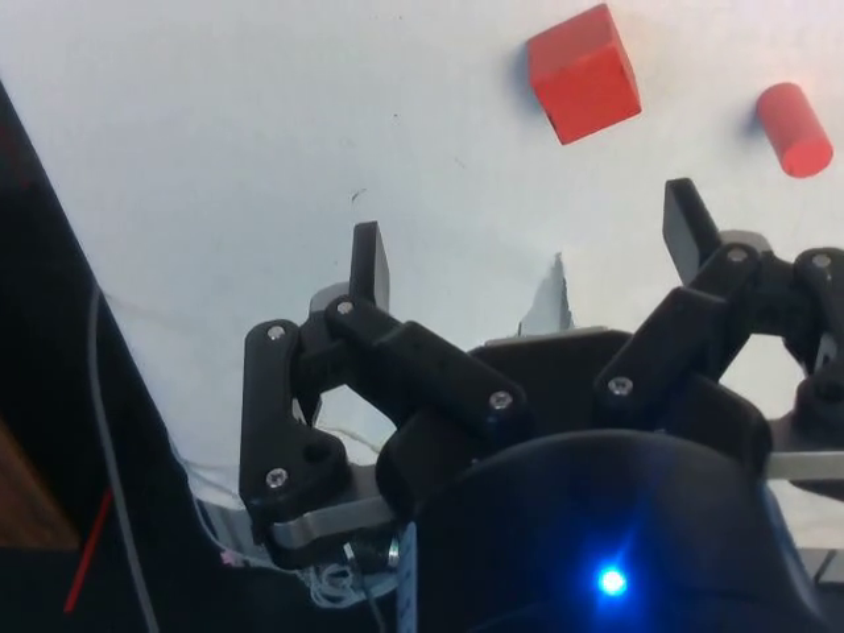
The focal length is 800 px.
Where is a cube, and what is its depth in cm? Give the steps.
Position in the image: (583, 90)
Edges: (559, 24), (603, 128)
Size in pixels = √((603 - 559)² + (128 - 24)²) = 113 px
Actual size ≈ 6.6 cm
Depth = focal length × actual size / size in pixels = 800 × 6.6 / 113 = 46.7 cm
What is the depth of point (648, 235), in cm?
58.6
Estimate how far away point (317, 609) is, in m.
1.031
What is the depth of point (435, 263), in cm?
62.0
